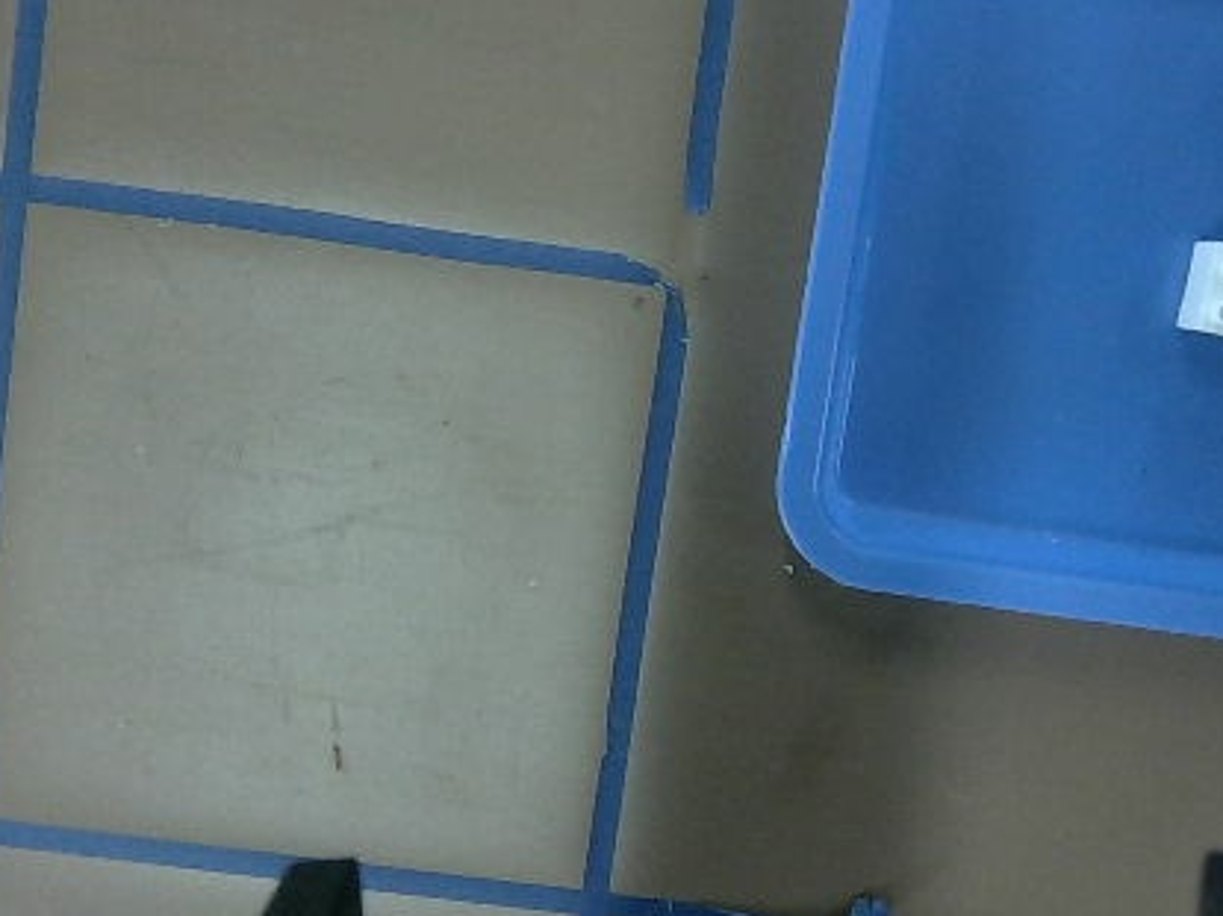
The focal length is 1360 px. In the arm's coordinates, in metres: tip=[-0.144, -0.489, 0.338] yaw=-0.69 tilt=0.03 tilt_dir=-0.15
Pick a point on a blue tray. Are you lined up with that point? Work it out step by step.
Blue tray: at (1124, 48)
Going straight down, the gripper lands at: (691, 449)
Offset right in the picture ≈ 0.159 m
Offset up in the picture ≈ 0.145 m
Picture right, in the arm's axes = (cos(yaw), sin(yaw)) = (cos(-0.69), sin(-0.69)) = (0.771, -0.637)
Picture up, in the arm's axes = (-sin(yaw), cos(yaw)) = (0.637, 0.771)
Move = offset right × picture right + offset up × picture up = 0.159 × (0.771, -0.637) + 0.145 × (0.637, 0.771) = (0.215, 0.011) m
Target = tip + move = (-0.144, -0.489) + (0.215, 0.011) = (0.071, -0.478) m
Distance to move = √(0.215² + 0.011²) = 0.215 m
Lined up (within 0.02 m)? 0.215 ≥ 0.02, so no
